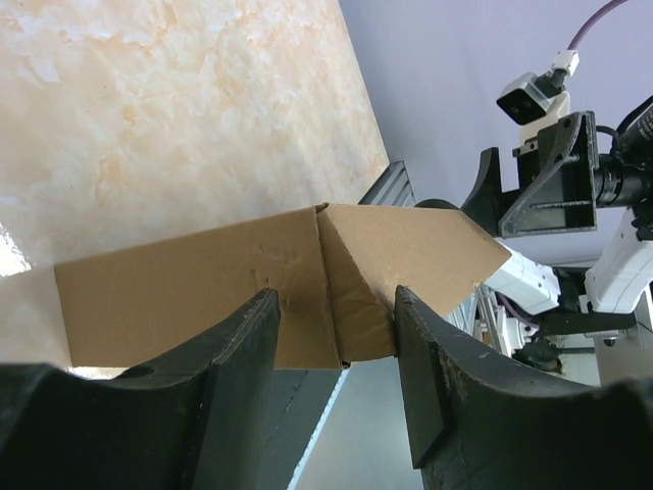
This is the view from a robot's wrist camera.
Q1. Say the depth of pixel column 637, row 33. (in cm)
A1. That's 59.7cm.

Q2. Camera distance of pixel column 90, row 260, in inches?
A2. 8.3in or so.

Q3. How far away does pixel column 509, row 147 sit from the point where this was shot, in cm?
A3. 75.1cm.

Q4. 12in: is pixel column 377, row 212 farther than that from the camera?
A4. no

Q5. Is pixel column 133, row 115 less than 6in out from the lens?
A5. no

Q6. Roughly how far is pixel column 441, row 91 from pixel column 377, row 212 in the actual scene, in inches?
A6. Around 25.4in.

